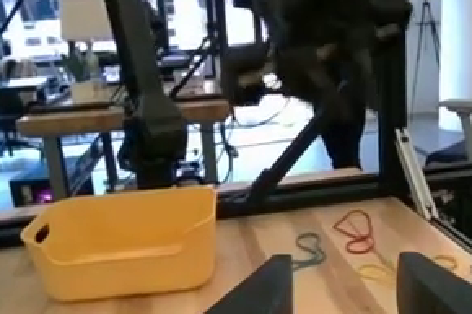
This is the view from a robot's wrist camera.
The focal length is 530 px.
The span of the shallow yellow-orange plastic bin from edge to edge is 0.19 m.
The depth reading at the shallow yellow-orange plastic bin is 0.68 m.
